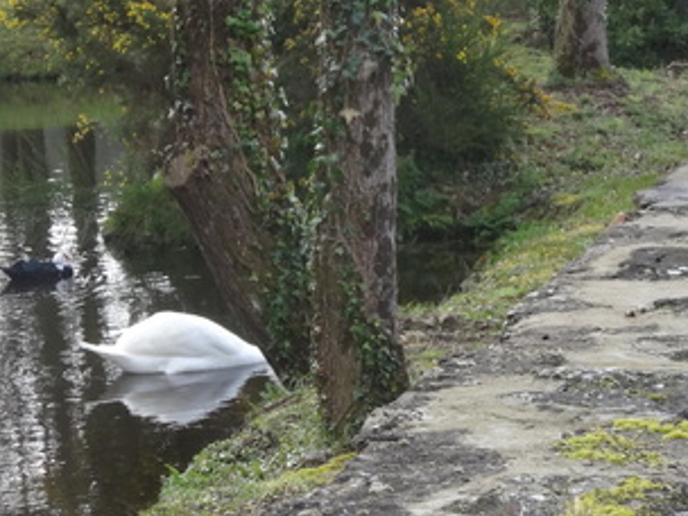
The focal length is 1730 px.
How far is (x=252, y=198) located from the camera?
9.57m

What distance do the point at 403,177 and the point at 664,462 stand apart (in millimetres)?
12198

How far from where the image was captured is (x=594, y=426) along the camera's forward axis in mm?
3591

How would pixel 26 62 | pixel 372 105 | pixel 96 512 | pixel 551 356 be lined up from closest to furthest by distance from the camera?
1. pixel 551 356
2. pixel 372 105
3. pixel 96 512
4. pixel 26 62

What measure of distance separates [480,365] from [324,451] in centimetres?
330

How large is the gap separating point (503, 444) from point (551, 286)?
6.16 feet

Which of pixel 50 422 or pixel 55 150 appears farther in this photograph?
pixel 55 150

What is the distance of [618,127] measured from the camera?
1584 centimetres

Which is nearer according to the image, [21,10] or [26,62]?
[21,10]

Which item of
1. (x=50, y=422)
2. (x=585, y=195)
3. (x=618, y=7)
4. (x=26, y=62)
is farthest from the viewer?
(x=26, y=62)

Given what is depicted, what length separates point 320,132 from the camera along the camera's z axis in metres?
7.66

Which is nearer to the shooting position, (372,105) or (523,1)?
(372,105)

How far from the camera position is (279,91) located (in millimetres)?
9643

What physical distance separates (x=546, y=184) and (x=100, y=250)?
4384 mm

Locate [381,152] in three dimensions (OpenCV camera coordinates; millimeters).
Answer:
(164, -463, 7596)

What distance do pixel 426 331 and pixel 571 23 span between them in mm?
8163

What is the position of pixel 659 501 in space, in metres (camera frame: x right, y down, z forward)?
(0.56, 0.43, 3.07)

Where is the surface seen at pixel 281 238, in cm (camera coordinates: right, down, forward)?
(-35, -11, 969)

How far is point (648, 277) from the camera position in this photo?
522cm

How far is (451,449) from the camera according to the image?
3497 mm

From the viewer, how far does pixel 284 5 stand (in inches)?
578

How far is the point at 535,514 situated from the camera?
3.06 meters

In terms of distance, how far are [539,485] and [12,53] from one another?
31119 millimetres
